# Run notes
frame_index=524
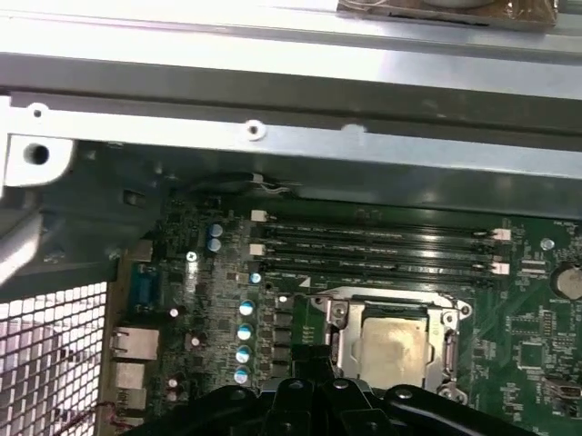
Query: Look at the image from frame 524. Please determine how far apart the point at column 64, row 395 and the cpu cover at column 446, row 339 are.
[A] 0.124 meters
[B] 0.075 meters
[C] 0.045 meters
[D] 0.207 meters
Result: [D] 0.207 meters
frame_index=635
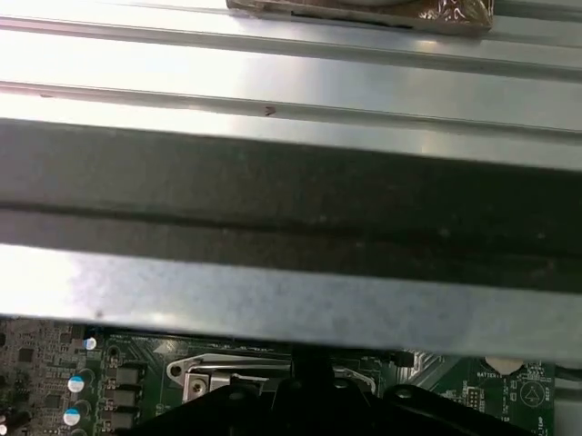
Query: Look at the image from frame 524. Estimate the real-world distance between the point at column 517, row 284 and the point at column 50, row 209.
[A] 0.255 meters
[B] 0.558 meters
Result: [A] 0.255 meters
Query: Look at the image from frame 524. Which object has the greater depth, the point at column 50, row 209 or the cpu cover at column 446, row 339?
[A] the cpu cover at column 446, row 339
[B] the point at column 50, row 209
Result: [A] the cpu cover at column 446, row 339
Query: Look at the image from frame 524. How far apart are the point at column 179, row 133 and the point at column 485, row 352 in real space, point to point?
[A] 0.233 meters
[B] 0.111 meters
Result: [A] 0.233 meters
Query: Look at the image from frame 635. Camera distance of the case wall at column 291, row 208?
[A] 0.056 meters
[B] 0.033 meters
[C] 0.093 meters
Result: [B] 0.033 meters
